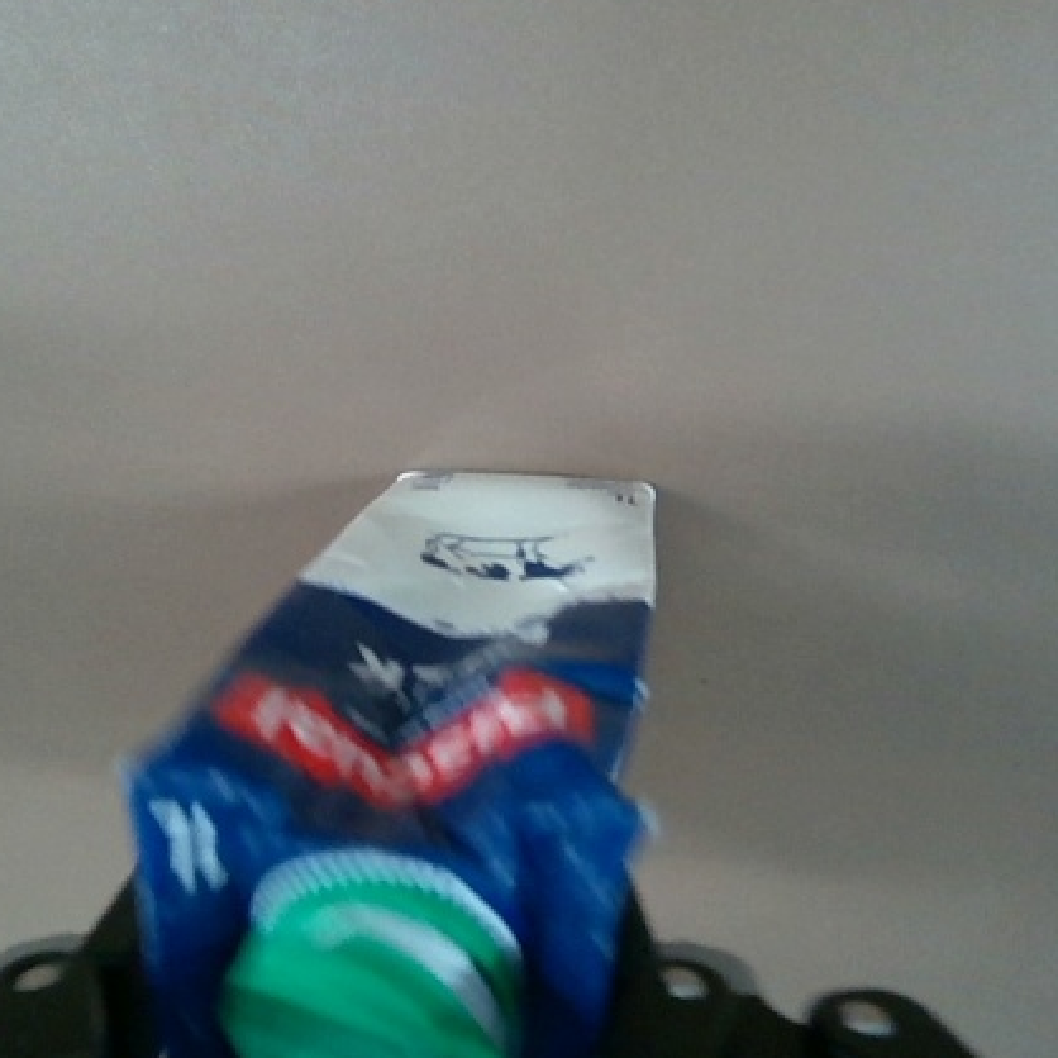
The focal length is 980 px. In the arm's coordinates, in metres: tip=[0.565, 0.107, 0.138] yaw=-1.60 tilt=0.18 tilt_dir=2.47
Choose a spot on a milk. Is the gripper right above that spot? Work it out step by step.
Milk: at (431, 760)
Spot straight below the gripper: (466, 616)
Offset right in the picture ≈ 0.010 m (as if seen from straight overhead; perspective puts the point's pixel left of the landing spot)
Offset up in the picture ≈ 0.037 m (as if seen from straight overhead; perspective puts the point's pixel below the landing spot)
Picture right, in the arm's axes = (cos(yaw), sin(yaw)) = (cos(-1.60), sin(-1.60)) = (-0.029, -1.000)
Picture up, in the arm's axes = (-sin(yaw), cos(yaw)) = (1.000, -0.029)
Move = offset right × picture right + offset up × picture up = 0.010 × (-0.029, -1.000) + 0.037 × (1.000, -0.029) = (0.037, -0.011) m
Target = tip + move = (0.565, 0.107) + (0.037, -0.011) = (0.602, 0.096) m
Distance to move = √(0.037² + (-0.011)²) = 0.039 m
Lined up (within 0.02 m)? 0.039 ≥ 0.02, so no
